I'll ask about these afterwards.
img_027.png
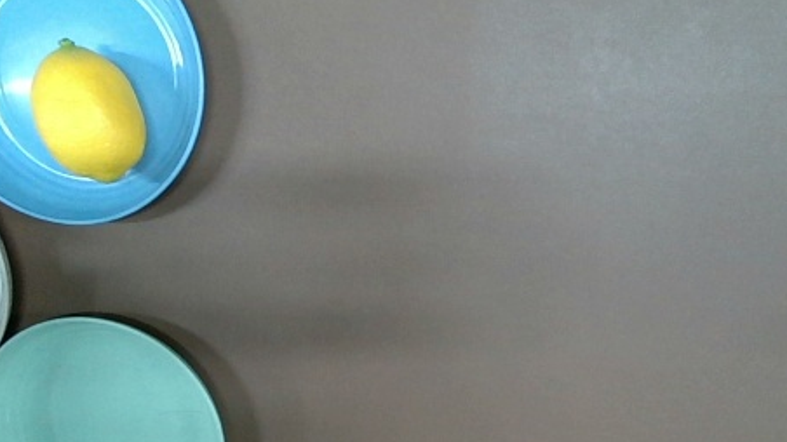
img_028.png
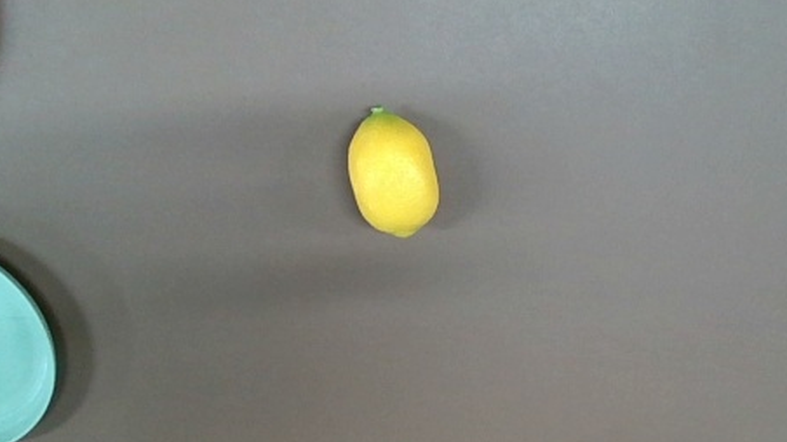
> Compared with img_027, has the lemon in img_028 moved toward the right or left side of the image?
Right
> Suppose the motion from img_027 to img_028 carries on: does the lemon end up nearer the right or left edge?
Right
